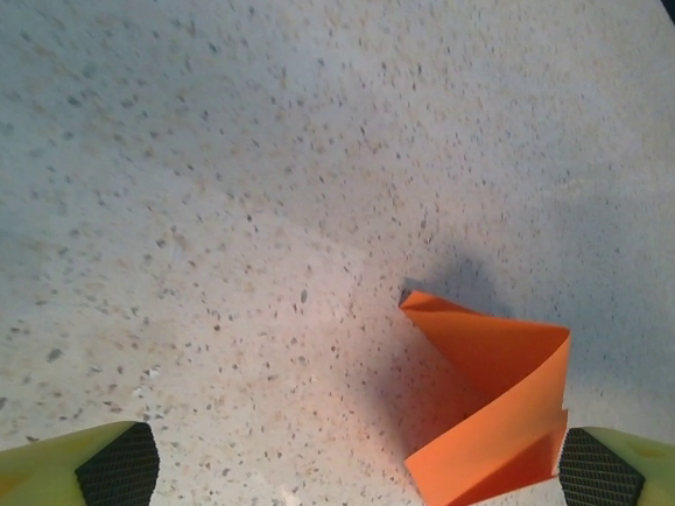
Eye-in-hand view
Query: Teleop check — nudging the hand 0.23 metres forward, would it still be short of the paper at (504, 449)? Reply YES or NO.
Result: NO
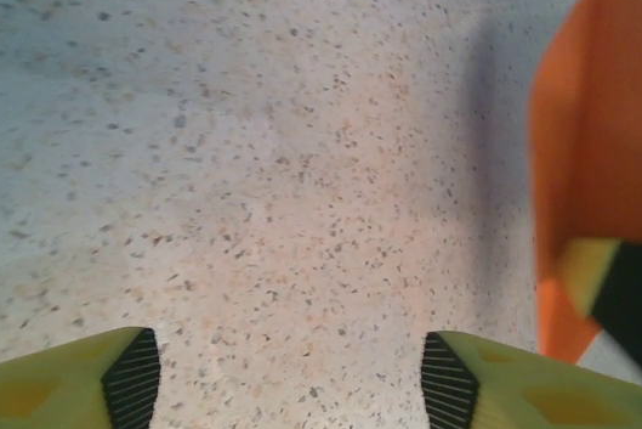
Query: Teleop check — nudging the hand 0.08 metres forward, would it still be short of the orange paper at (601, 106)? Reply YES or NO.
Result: YES
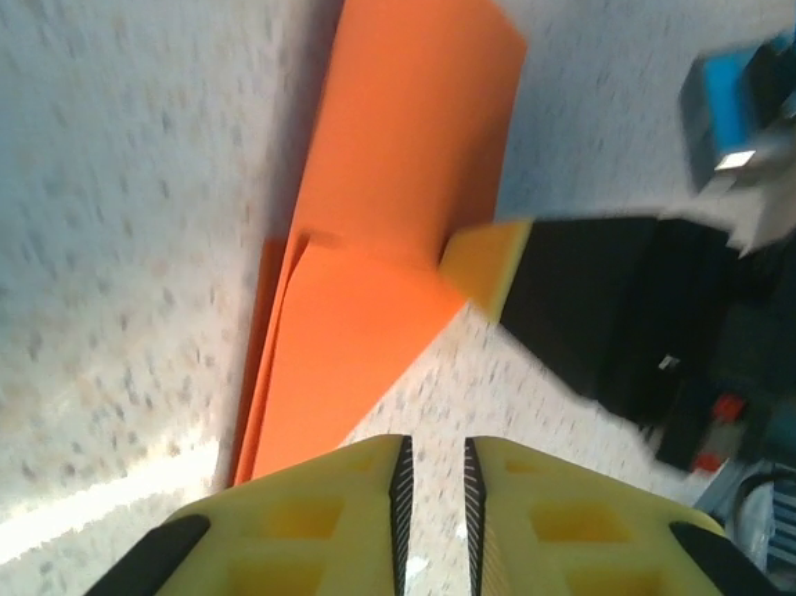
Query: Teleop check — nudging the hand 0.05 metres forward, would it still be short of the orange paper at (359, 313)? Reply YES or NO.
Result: YES
